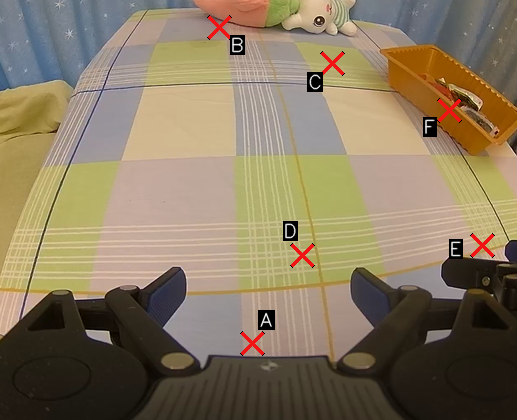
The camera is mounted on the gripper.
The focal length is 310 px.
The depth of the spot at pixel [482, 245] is 324 millimetres.
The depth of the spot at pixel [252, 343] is 250 millimetres.
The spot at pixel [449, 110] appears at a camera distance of 418 millimetres.
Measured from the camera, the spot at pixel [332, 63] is 554 millimetres away.
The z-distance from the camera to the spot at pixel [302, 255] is 306 millimetres.
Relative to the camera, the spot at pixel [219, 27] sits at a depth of 626 millimetres.
